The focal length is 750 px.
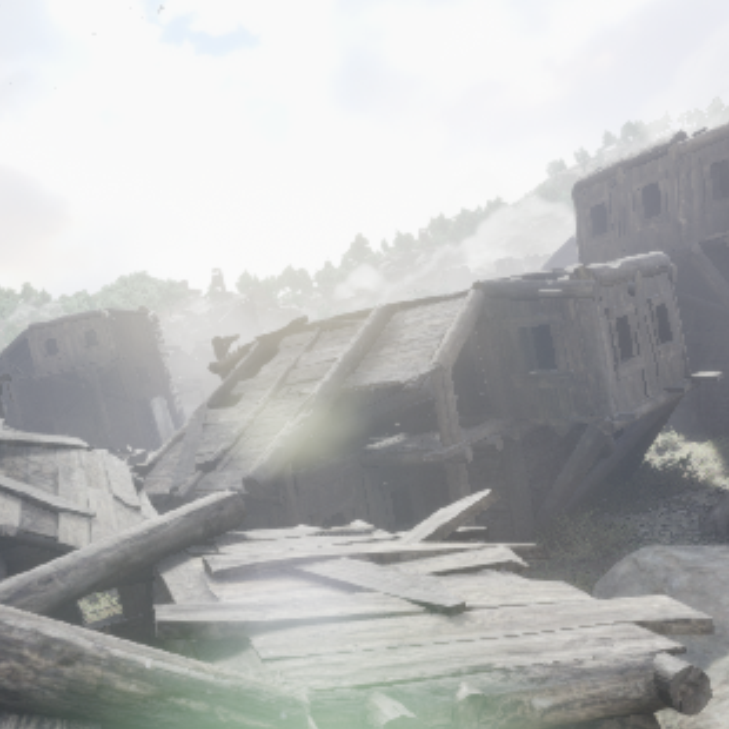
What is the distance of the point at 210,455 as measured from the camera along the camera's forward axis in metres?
16.8

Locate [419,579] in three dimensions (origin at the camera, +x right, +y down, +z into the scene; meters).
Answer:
(0.43, 1.71, 5.77)

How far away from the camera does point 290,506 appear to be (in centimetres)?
1497

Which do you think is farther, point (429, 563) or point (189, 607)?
point (429, 563)

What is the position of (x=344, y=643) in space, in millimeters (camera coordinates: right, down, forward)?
(-128, 1786, 4567)

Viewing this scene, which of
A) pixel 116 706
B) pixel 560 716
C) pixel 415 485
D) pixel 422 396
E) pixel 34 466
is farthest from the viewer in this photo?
pixel 415 485

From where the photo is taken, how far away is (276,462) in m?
14.7

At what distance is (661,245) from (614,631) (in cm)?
2089

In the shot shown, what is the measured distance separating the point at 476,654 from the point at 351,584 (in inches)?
60.9

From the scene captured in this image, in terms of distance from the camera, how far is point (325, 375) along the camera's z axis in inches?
657

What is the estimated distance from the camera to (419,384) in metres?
15.2

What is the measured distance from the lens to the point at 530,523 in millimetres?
16979

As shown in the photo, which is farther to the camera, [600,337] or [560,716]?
[600,337]

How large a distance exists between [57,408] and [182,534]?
41.8m

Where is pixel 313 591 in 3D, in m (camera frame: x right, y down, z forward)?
(-0.41, 1.85, 5.83)

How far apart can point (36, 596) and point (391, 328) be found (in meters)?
12.7

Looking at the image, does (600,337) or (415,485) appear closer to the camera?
(600,337)

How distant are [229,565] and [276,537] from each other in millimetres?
1614

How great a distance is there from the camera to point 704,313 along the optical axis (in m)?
25.0

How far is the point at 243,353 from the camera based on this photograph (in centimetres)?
2220

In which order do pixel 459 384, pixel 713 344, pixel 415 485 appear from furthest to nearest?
pixel 713 344, pixel 459 384, pixel 415 485

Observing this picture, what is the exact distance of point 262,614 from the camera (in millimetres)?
4898

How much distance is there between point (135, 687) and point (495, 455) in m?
14.9
